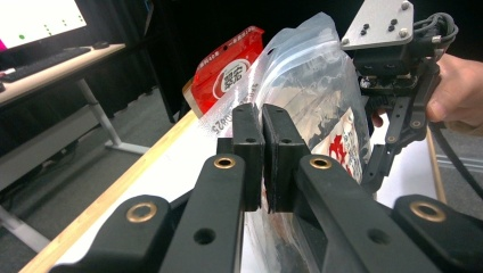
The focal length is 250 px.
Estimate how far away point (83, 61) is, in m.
1.25
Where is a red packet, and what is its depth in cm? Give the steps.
Location: (222, 68)
Edges: (188, 101), (262, 30)
Apparent span = sqrt((262 - 188)**2 + (101 - 30)**2) = 103 px
Real span ~ 17.2 cm
Depth = focal length * real span / apparent span = 250 * 17.2 / 103 = 41.7 cm
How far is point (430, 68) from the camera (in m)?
0.21
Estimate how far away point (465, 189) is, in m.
1.08
